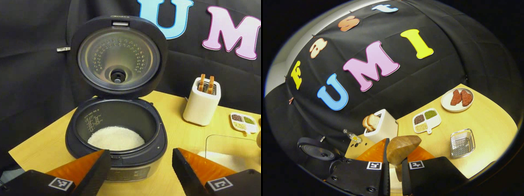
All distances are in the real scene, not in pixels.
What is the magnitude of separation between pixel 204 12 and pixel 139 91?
0.654m

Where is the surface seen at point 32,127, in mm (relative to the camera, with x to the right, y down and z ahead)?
(-690, 247, 783)

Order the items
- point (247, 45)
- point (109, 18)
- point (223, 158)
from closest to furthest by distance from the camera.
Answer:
point (109, 18), point (223, 158), point (247, 45)

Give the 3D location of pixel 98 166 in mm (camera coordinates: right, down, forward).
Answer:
(-30, 72, 114)

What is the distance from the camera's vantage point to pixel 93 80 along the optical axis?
37.3 centimetres

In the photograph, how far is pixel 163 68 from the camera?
330mm

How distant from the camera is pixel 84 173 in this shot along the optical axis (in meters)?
0.096

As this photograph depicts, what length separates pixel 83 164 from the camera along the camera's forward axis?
11.2 centimetres

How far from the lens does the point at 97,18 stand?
0.229 m

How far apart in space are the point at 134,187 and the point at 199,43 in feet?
2.622

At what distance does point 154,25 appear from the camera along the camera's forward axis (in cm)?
24.3

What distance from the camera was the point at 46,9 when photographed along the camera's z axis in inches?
23.62

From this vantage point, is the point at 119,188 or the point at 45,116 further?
the point at 45,116

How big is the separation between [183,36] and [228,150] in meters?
0.683

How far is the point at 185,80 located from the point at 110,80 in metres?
0.555

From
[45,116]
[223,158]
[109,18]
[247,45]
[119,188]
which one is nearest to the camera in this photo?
[109,18]

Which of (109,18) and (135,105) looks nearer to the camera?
(109,18)

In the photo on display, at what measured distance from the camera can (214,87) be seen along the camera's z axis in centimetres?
54.0

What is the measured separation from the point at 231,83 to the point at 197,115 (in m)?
0.400

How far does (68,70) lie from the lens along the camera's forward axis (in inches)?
39.13

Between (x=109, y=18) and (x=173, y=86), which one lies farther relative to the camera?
(x=173, y=86)

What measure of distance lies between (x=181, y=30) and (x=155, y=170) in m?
0.758

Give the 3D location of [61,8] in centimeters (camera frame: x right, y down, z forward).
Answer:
(-50.9, -68.8, 69.2)
